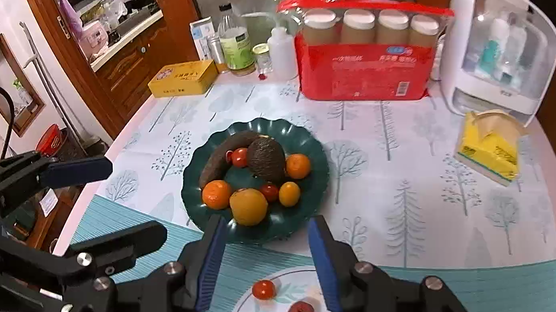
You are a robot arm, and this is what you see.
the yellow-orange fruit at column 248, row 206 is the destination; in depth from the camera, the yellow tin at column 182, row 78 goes closer
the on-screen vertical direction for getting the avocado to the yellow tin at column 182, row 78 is up
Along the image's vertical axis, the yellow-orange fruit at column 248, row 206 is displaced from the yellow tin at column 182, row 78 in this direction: down.
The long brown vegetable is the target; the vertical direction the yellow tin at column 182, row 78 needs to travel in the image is down.
